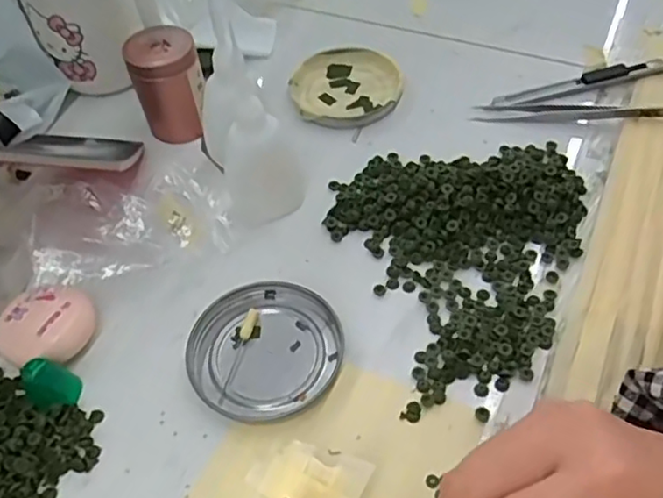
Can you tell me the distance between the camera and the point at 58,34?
44.1 centimetres

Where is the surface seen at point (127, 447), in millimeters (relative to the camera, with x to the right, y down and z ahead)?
(-99, 97, 317)

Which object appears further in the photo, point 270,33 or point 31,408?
point 270,33

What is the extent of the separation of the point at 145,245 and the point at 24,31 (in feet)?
0.643

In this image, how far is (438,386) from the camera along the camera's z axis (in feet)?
1.056

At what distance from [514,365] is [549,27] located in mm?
466

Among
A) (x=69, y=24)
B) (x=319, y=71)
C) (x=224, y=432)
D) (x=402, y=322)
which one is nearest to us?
(x=224, y=432)

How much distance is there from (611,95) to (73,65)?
0.381 metres

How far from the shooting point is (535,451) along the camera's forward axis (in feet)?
0.686

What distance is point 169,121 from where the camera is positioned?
1.437 feet

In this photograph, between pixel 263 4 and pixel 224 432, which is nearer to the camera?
pixel 224 432

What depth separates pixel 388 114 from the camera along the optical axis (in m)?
0.449

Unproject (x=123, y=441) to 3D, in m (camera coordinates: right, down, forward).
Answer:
(-0.102, 0.094, 0.319)

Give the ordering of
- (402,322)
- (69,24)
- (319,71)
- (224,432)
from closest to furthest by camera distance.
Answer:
(224,432) → (402,322) → (69,24) → (319,71)

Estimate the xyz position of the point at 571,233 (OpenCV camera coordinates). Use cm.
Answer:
(14.0, -0.9, 37.3)

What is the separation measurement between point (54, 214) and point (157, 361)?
4.14 inches

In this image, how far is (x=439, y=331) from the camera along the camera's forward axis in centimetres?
34.2

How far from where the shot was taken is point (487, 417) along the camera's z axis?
312 mm

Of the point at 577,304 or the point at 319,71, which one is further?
the point at 319,71

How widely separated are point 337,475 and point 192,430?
8.7 centimetres

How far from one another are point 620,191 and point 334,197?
17.6cm

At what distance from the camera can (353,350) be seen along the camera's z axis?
13.29 inches

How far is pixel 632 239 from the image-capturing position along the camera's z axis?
36.3 centimetres
